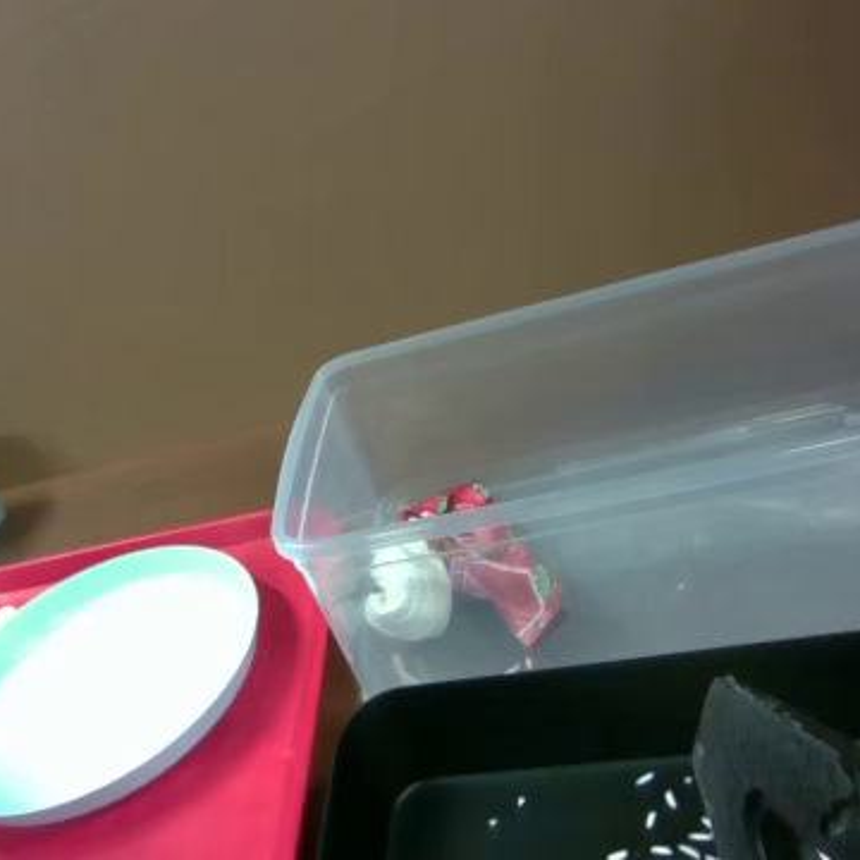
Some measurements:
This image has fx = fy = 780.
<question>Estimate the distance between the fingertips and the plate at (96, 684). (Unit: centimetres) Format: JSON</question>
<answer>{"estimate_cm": 35.6}</answer>
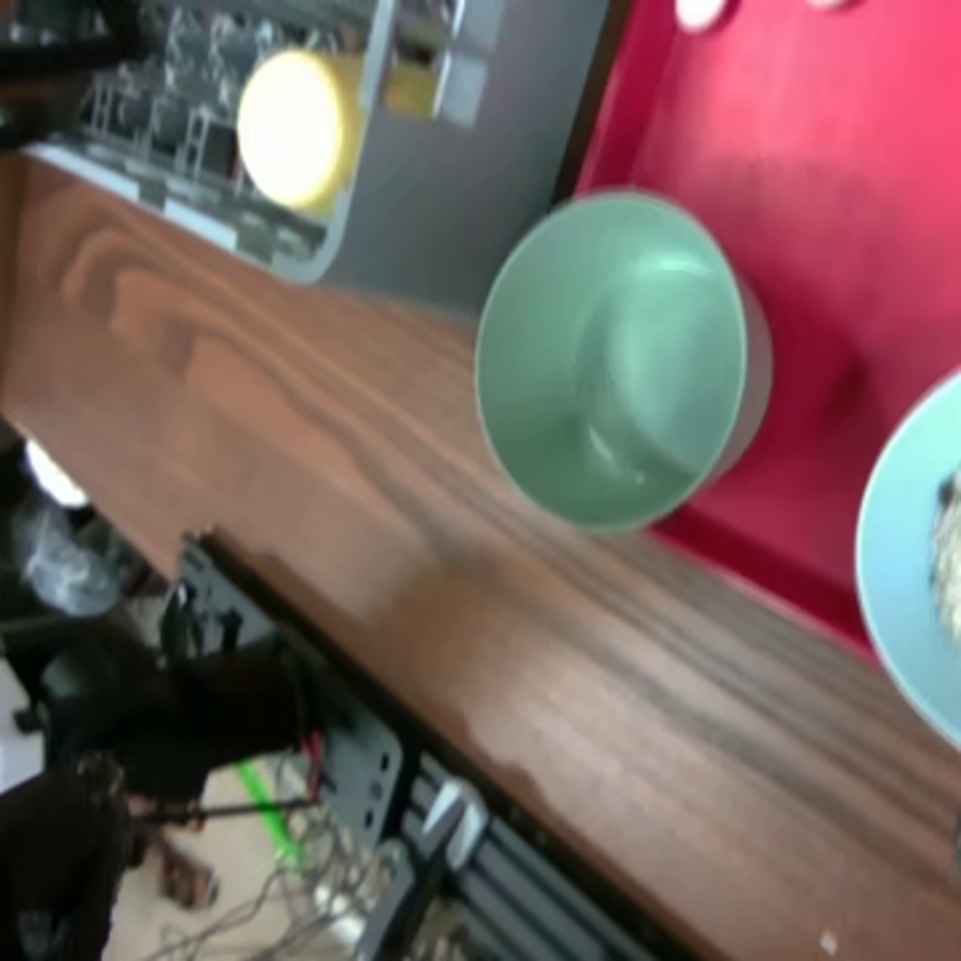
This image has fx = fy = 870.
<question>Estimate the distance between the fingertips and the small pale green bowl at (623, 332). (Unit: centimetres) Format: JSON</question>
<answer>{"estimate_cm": 28.0}</answer>
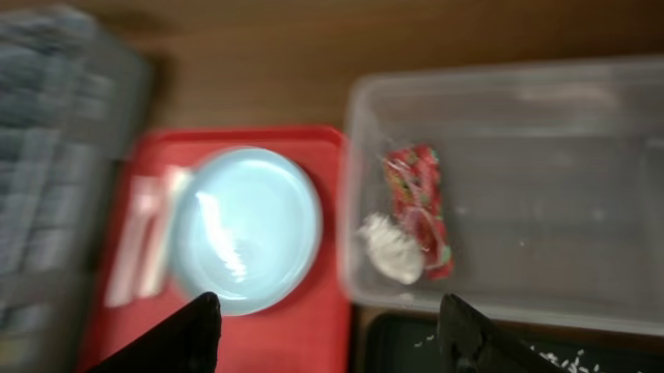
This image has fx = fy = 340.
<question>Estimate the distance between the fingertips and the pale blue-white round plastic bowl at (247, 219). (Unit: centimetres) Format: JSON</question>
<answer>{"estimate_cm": 30.5}</answer>
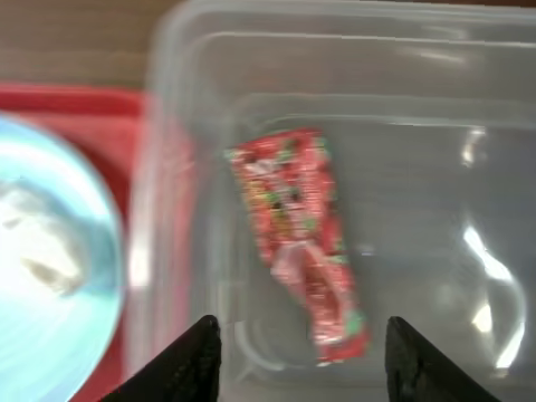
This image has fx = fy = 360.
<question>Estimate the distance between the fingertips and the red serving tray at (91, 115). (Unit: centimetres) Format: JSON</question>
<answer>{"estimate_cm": 20.1}</answer>
